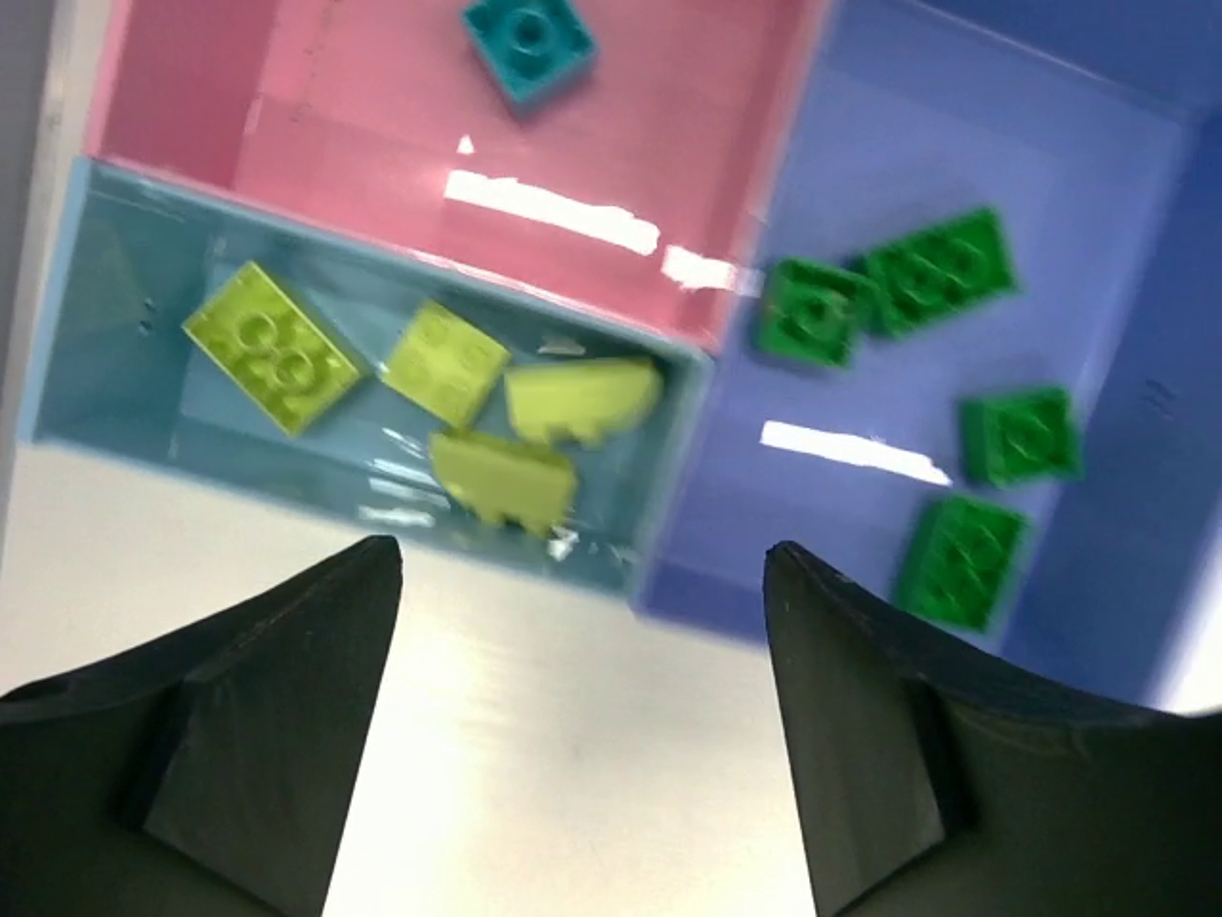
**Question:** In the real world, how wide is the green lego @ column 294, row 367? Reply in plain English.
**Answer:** Measured across, the green lego @ column 294, row 367 comes to 1.3 in.

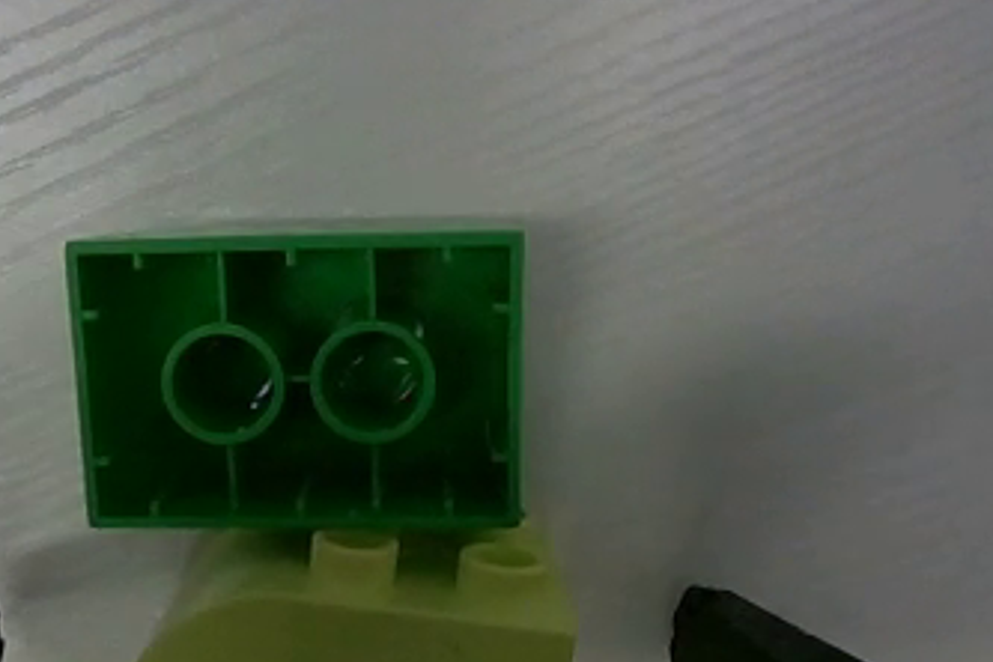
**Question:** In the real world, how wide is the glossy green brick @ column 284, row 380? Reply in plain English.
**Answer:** Measured across, the glossy green brick @ column 284, row 380 comes to 1.2 in.

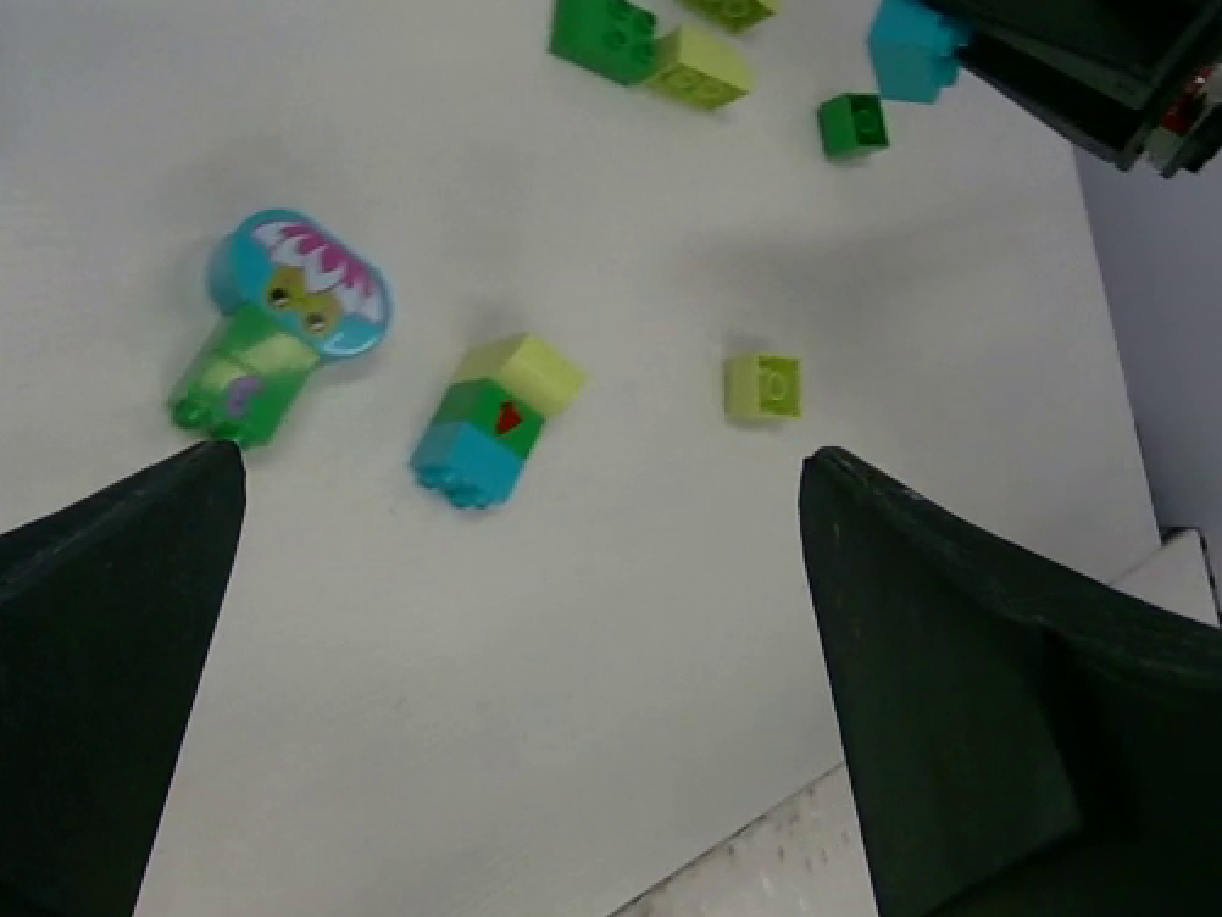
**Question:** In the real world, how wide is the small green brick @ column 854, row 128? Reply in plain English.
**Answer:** Measured across, the small green brick @ column 854, row 128 comes to 1.4 in.

